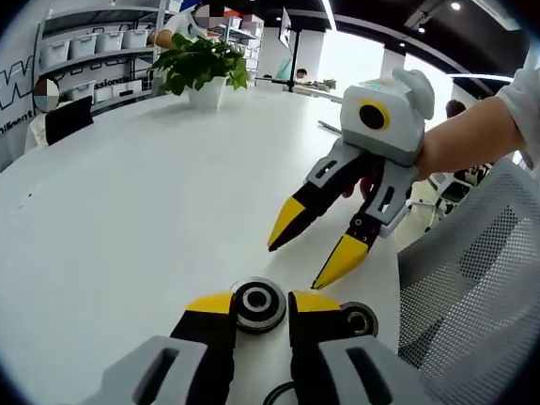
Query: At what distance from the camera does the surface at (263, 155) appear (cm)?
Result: 36.1 centimeters
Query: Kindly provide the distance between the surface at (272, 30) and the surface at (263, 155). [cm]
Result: 557.2 centimeters
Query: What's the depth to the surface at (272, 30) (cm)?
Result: 377.0 centimeters
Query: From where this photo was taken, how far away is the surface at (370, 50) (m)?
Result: 3.346 meters
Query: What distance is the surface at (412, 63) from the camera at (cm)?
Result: 303.8 centimeters
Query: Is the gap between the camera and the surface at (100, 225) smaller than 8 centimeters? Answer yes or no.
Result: no
